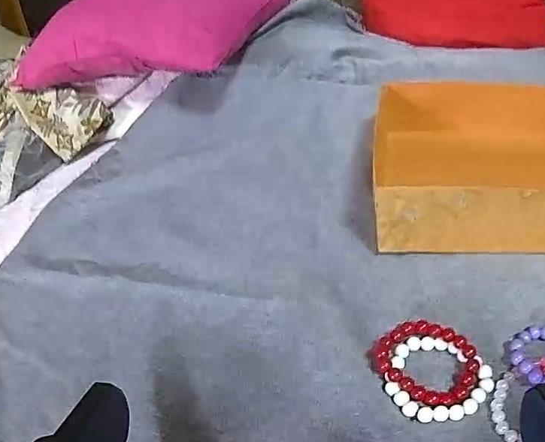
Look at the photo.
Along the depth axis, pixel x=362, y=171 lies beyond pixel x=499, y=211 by 15 centimeters.
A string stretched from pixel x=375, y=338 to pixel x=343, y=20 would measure 61 centimeters.
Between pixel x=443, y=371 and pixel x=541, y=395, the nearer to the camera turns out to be pixel x=541, y=395.
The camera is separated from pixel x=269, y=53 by 67 centimeters.
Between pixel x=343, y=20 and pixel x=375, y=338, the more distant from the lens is pixel x=343, y=20.
